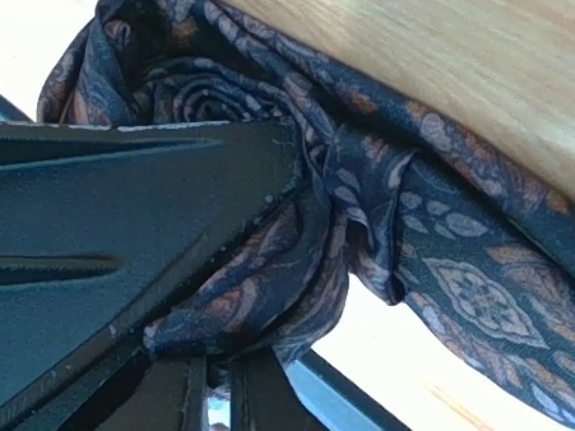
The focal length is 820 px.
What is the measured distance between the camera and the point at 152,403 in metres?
0.10

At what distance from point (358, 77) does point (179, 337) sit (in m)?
0.05

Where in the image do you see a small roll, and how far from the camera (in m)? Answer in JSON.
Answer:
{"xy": [189, 82], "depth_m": 0.144}

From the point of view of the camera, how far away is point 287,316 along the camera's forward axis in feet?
0.43

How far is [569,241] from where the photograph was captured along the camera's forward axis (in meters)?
0.11

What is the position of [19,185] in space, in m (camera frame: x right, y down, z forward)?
(-0.045, -0.005, 0.136)

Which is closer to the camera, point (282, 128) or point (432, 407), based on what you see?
point (282, 128)

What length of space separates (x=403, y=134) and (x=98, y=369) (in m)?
0.06

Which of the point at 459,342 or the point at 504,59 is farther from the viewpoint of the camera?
the point at 459,342

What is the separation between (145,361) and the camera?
12.6 centimetres

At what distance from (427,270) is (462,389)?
8.0cm

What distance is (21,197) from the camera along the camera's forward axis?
13.5 cm

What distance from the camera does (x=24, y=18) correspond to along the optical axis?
0.24 meters

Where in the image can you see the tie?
(277, 282)

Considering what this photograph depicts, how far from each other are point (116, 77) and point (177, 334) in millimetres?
49

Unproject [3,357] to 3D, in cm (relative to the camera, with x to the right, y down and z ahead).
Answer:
(-4.4, 2.2, 12.3)

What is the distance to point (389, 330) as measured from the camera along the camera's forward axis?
214 mm

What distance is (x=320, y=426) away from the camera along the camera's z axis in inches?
3.75

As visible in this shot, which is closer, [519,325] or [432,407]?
[519,325]
